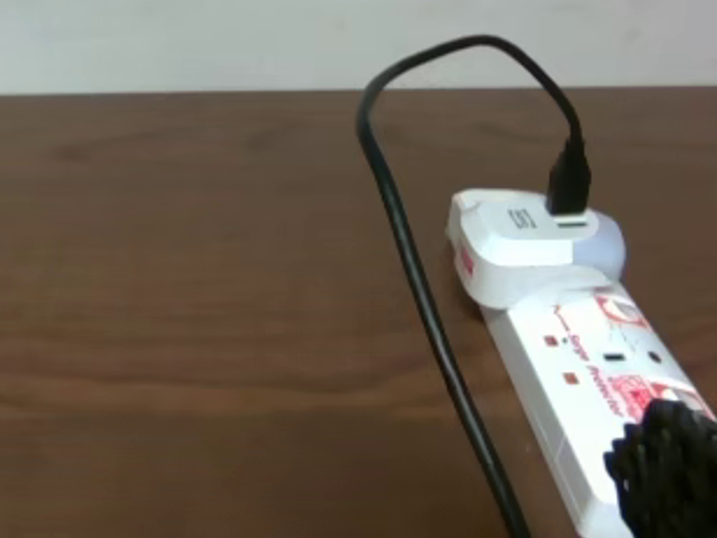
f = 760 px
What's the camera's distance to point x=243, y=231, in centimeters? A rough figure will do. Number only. 43
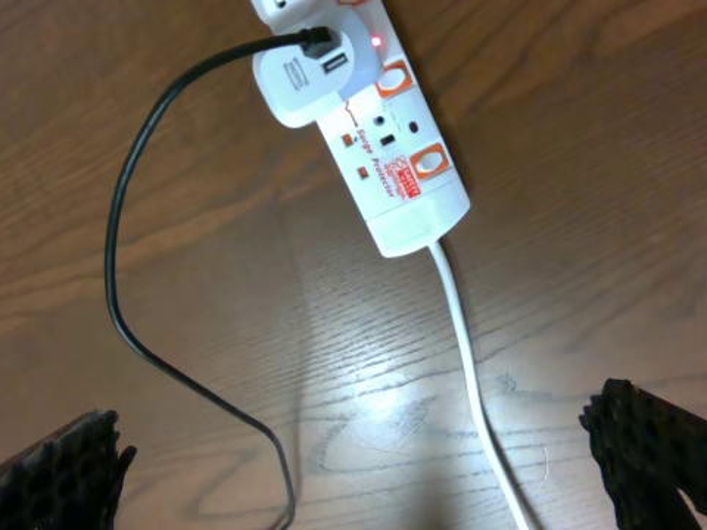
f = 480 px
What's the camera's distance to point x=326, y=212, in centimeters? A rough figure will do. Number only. 34
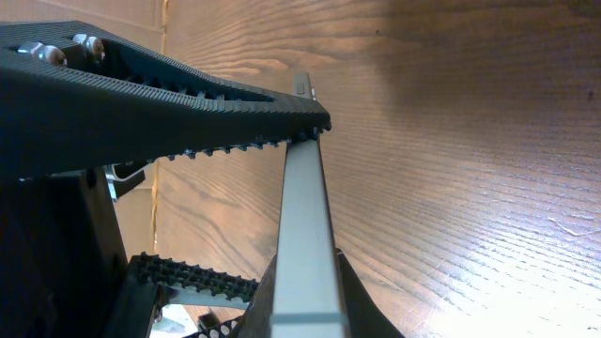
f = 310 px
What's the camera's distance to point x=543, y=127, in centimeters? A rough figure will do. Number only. 16
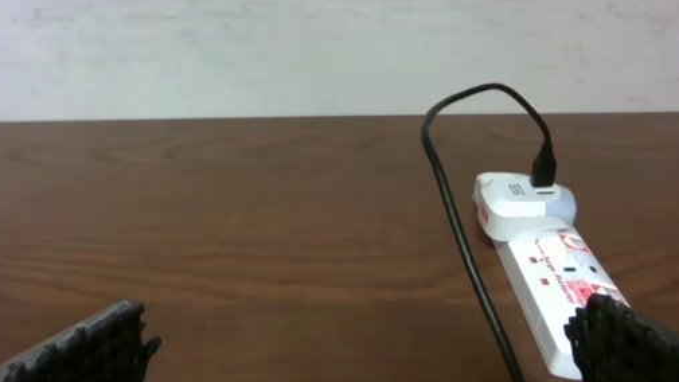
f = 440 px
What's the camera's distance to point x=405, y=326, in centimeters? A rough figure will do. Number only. 30
